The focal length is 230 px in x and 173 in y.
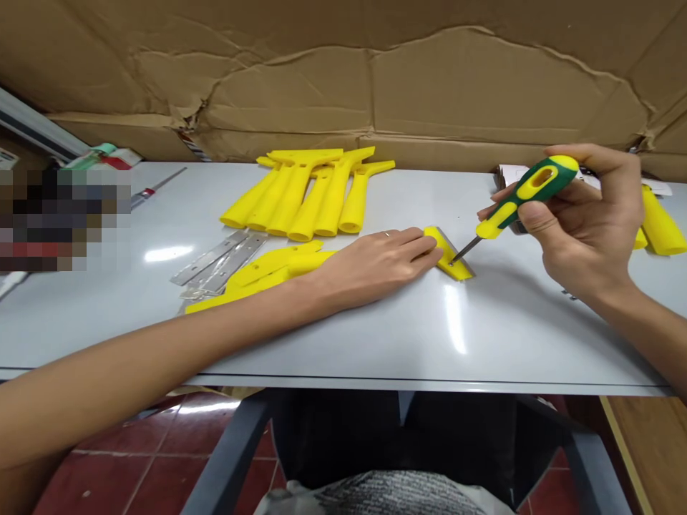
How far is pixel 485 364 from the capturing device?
0.617ft

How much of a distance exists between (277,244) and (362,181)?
166mm

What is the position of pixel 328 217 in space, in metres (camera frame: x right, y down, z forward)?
(-0.017, -0.067, 0.299)

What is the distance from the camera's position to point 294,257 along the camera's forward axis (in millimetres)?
296

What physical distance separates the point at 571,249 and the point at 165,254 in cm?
42.0

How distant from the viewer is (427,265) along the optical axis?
8.01 inches

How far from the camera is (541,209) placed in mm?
135

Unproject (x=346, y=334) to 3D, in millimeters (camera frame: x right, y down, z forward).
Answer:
(4, 101, 235)

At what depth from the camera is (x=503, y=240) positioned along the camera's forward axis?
0.248 meters

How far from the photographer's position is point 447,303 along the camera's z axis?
22.6 cm

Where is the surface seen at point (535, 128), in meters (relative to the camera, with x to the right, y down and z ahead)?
(0.266, -0.244, 0.264)

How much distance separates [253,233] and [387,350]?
25.3 centimetres

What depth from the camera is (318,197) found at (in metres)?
0.319

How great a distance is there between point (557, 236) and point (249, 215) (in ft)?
1.075

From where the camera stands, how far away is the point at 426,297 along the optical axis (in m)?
0.235

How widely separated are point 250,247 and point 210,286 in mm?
70

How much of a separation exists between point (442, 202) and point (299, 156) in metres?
0.224

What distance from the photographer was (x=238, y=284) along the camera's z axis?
0.297 m
